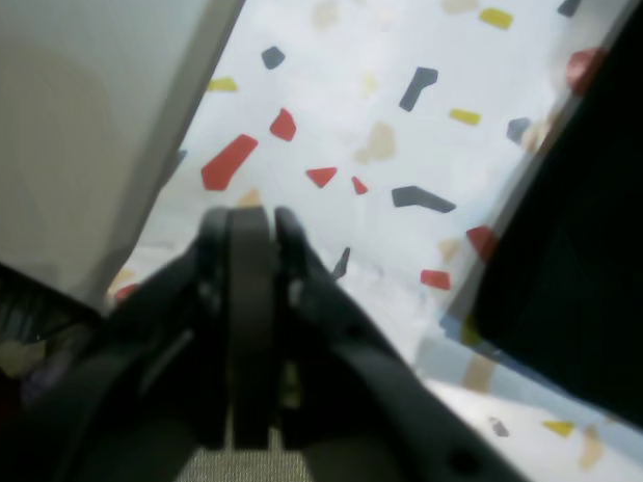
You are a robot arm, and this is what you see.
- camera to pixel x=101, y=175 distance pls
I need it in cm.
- About 19.3 cm from the camera.
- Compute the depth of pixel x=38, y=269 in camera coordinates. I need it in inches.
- Roughly 7.6 in.
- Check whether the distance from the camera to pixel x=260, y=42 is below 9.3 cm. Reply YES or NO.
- NO
